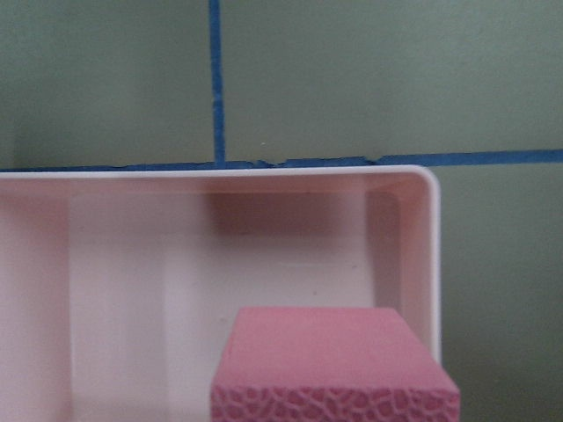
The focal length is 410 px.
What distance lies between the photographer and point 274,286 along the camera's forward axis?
34.8 cm

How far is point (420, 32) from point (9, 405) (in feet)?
1.480

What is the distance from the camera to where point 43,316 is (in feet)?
1.187

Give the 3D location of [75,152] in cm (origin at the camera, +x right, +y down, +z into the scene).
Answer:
(-19.6, -5.4, 38.5)

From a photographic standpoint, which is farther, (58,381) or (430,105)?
(58,381)

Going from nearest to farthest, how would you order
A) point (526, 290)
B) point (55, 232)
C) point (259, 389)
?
point (259, 389), point (526, 290), point (55, 232)

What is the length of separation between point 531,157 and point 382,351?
0.257 meters

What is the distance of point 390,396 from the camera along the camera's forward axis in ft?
0.362

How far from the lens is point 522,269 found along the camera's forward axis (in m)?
0.314

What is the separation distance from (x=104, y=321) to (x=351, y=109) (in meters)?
0.294

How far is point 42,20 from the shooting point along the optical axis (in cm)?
39.1

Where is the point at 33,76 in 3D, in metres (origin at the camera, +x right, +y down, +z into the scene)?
(-0.241, -0.130, 0.393)

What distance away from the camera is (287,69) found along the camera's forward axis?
0.347 meters

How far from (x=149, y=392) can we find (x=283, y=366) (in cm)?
30.1

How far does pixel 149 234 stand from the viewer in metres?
0.369

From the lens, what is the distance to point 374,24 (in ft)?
1.093

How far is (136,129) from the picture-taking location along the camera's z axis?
373 mm

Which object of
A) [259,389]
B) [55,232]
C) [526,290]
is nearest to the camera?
[259,389]

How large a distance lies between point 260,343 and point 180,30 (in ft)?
1.047

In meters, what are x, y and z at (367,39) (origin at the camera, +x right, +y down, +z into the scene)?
(0.070, -0.140, 0.334)

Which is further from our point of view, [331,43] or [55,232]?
[55,232]

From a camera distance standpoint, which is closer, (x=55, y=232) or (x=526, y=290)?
(x=526, y=290)

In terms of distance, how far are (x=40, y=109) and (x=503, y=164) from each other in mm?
418
